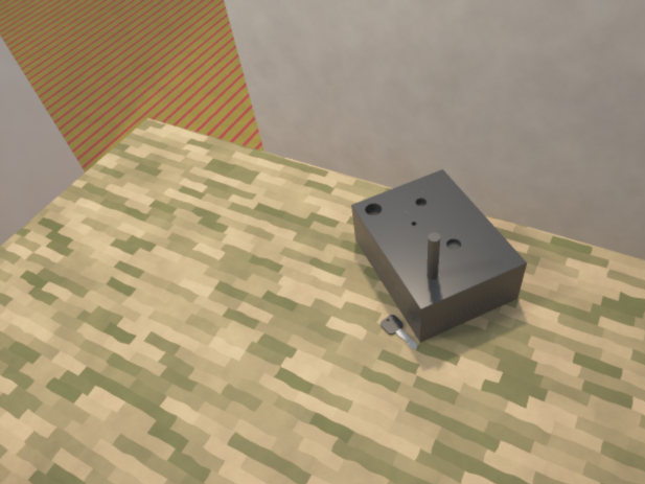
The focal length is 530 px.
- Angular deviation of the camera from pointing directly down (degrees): 42
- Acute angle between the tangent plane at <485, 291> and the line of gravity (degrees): 0
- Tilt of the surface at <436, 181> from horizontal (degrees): 0
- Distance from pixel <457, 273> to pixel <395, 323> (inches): 4
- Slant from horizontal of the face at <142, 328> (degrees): 0
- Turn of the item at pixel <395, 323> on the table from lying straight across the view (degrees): 54
